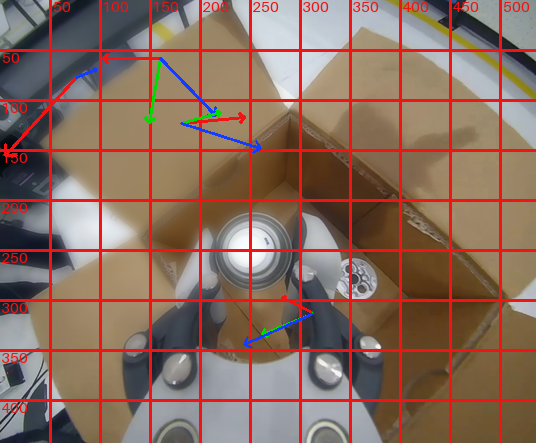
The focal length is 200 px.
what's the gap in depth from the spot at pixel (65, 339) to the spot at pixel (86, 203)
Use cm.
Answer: 25.9
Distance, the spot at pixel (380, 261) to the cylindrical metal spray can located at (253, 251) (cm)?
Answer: 28.3
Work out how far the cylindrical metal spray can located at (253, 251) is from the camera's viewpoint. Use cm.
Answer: 10.3
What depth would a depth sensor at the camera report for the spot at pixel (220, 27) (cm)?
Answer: 19.0
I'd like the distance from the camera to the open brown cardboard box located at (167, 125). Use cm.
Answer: 19.7
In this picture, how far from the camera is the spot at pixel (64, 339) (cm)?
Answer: 16.8
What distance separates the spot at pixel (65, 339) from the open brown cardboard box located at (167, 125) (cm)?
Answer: 21.5
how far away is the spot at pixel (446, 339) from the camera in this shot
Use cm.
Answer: 19.1
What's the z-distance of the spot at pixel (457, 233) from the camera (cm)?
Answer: 18.1
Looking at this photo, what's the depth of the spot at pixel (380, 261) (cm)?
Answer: 30.8
